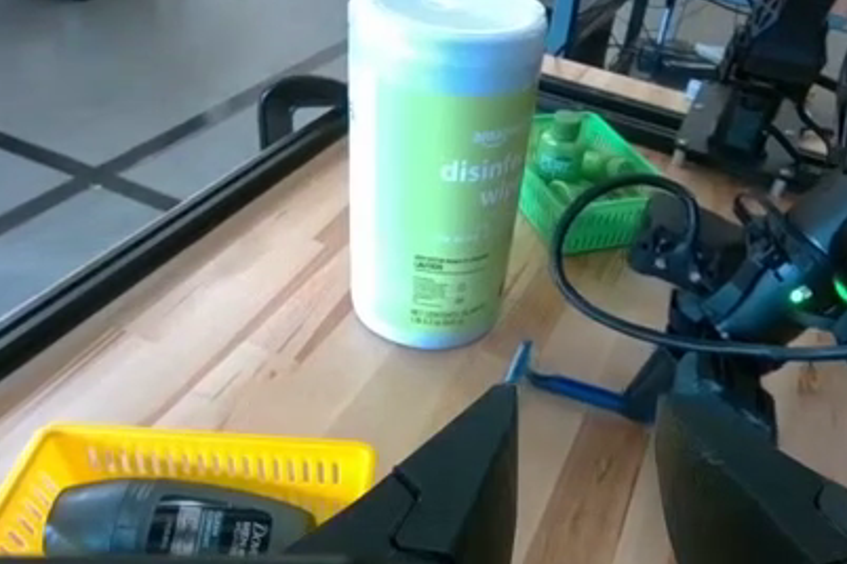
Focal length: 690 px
**If I rotate the picture 90 degrees clockwise, is the gripper above or below the tall pale-green canister?
A) below
B) above**
A

**Is the gripper's left side, from the camera's view, the side facing the tall pale-green canister?
A) no
B) yes**
B

